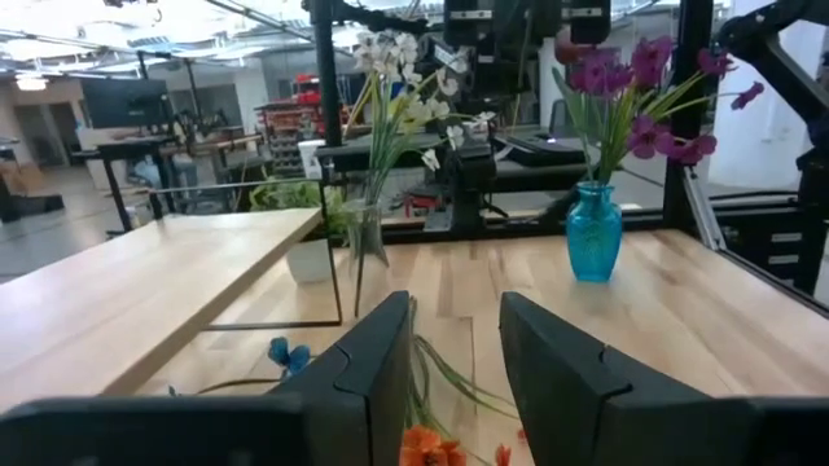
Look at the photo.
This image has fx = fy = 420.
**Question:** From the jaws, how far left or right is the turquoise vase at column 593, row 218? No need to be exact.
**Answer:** My estimate is 20 centimetres right.

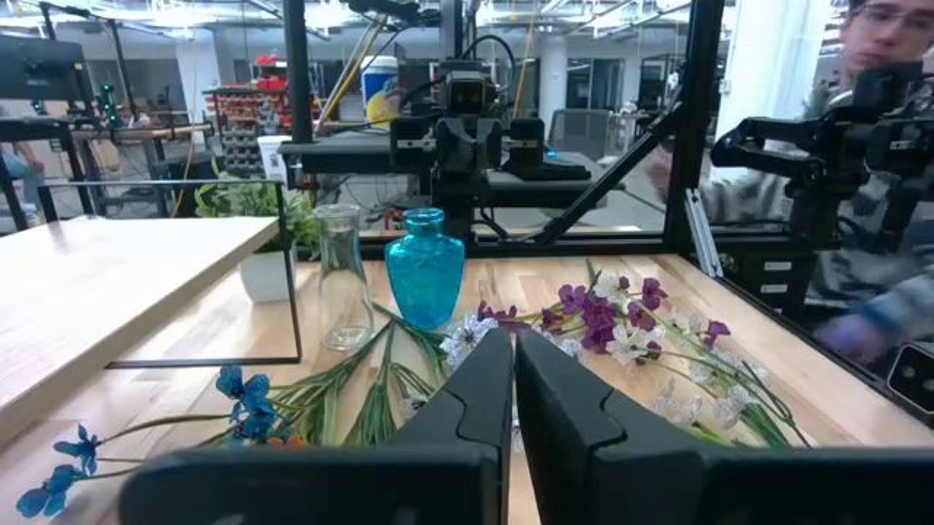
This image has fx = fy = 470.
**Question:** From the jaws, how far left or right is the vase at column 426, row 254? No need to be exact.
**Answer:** My estimate is 6 centimetres left.

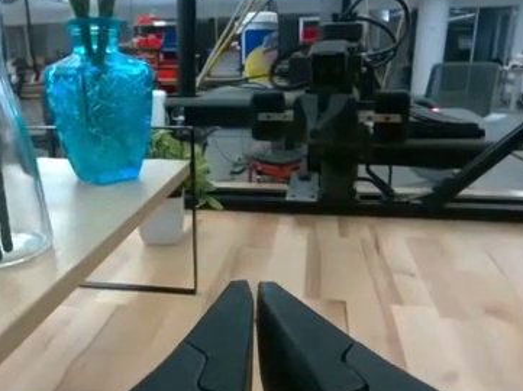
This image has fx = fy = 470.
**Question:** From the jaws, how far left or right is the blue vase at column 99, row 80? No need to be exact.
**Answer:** My estimate is 10 centimetres left.

